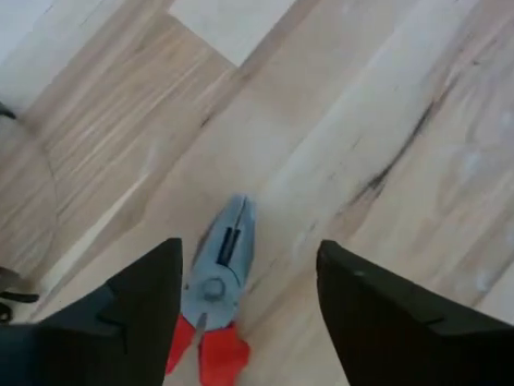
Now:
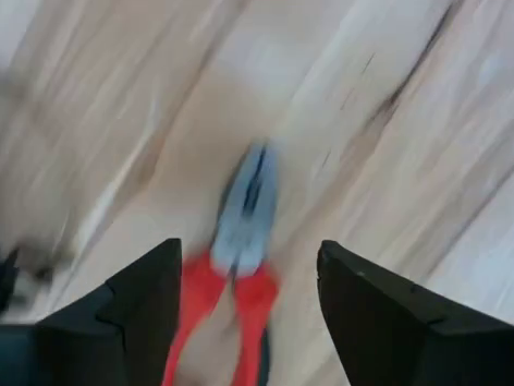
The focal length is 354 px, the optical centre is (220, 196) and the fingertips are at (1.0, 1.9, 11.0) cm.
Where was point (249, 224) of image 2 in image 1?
[224, 272]
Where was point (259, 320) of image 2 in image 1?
[225, 382]
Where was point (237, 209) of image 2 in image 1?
[213, 254]
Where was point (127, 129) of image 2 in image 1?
[126, 170]
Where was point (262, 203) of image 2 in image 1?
[239, 254]
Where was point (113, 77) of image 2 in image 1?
[121, 125]
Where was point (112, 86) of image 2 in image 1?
[119, 132]
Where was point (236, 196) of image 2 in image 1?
[213, 241]
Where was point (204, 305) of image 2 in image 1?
[171, 355]
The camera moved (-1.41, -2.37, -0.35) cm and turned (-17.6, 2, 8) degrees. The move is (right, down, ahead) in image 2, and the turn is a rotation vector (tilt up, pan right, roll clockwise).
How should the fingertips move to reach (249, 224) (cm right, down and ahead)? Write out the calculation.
Match in image 1: (224, 272)
Lens distortion: small
Without the rotation = (224, 272) rotated by (17.6, -2, -8) degrees = (214, 162)
Shift in y = 162 - 224 = -62 px
Pixels from centre = 162 - 196 = -34 px
Depth = (focal length · move down - pixels from centre · move ahead) / shift = (354 · (-2.37) - (-34) · (-0.35)) / (-62) = (-838.98 - 11.9) / (-62) = -850.88 / (-62) = 13.7 cm
Right of the camera = (x - centre x) · depth / focal length = (249 - 220) · 13.7 / 354 = 1.1 cm
Down from the camera = (y - centre y) · depth / focal length = (224 - 196) · 13.7 / 354 = 1.1 cm
Offset = (right, down, depth) - fingertips = (1.1, 1.1, 13.7) - (1.0, 1.9, 11.0) = (0.1, -0.8, 2.7) cm
Between the fingers? no
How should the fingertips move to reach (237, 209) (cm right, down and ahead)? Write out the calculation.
Match in image 1: (213, 254)
Lens distortion: small
Without the rotation = (213, 254) rotated by (17.6, -2, -8) degrees = (201, 146)
Shift in y = 146 - 209 = -63 px
Pixels from centre = 146 - 196 = -50 px
Depth = (focal length · move down - pixels from centre · move ahead) / shift = (354 · (-2.37) - (-50) · (-0.35)) / (-63) = (-838.98 - 17.5) / (-63) = -856.48 / (-63) = 13.6 cm
Right of the camera = (x - centre x) · depth / focal length = (237 - 220) · 13.6 / 354 = 0.7 cm
Down from the camera = (y - centre y) · depth / focal length = (209 - 196) · 13.6 / 354 = 0.5 cm
Offset = (right, down, depth) - fingertips = (0.7, 0.5, 13.6) - (1.0, 1.9, 11.0) = (-0.3, -1.4, 2.6) cm
Between the fingers? no
